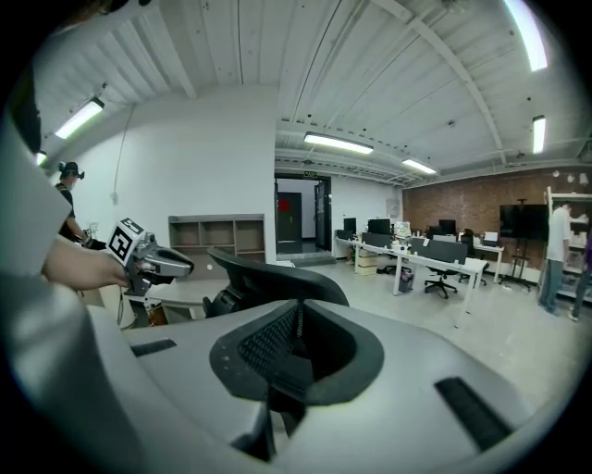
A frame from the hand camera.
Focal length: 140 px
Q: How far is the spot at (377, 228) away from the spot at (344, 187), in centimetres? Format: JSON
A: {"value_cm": 231.5}
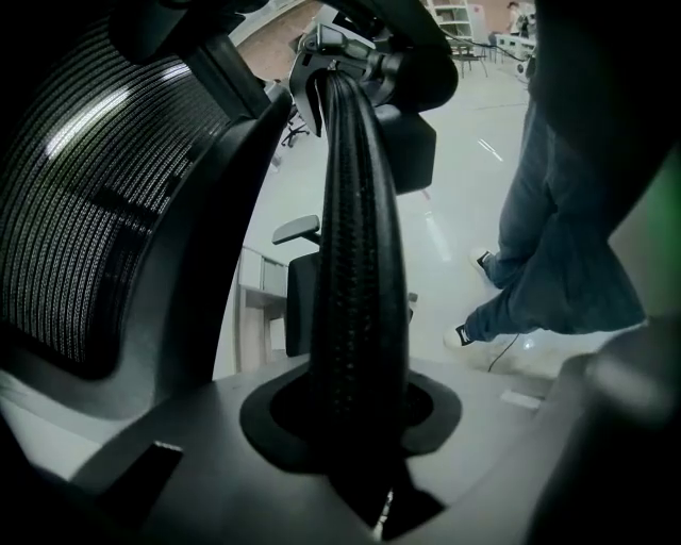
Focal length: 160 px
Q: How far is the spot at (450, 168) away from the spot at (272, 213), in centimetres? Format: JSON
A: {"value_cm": 208.3}
